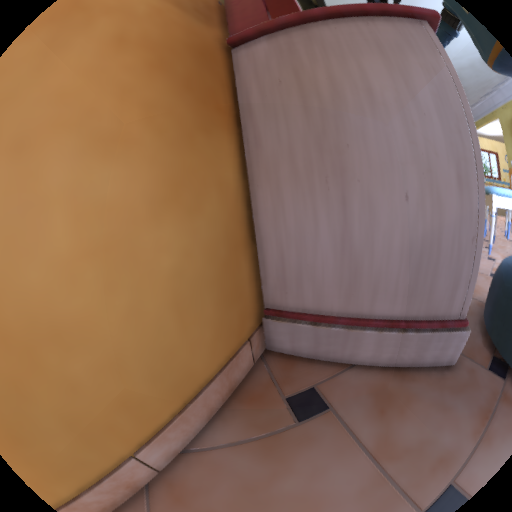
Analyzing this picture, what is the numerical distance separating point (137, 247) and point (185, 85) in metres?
0.269

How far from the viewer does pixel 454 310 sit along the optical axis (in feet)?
0.772

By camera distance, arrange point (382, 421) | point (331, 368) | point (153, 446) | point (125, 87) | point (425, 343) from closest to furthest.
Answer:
point (125, 87) → point (153, 446) → point (382, 421) → point (425, 343) → point (331, 368)

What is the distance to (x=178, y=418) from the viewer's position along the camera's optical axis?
0.693 feet

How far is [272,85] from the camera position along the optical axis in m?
0.285

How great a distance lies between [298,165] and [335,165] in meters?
0.067

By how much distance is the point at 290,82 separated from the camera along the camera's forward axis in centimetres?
26.8

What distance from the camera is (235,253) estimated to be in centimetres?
36.5

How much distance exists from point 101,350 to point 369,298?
0.424 meters

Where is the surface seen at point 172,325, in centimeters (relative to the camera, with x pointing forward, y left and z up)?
(23.5, 11.2, -9.4)

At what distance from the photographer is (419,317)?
0.280m

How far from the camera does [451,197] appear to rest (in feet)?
0.660

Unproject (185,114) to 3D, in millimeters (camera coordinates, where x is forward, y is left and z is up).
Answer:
(231, 108, 217)

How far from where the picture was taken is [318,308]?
386 millimetres

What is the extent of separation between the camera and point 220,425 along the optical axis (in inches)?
10.26

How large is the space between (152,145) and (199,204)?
4.47 inches

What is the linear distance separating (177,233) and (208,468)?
1.238 feet

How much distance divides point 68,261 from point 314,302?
40.7 cm

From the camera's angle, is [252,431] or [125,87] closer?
[125,87]

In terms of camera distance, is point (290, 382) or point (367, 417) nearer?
point (367, 417)

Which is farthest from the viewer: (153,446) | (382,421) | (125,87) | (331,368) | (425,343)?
(331,368)

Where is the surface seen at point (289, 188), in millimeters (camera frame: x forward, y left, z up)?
(343, -62, 125)

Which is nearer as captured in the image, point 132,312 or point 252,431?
point 132,312
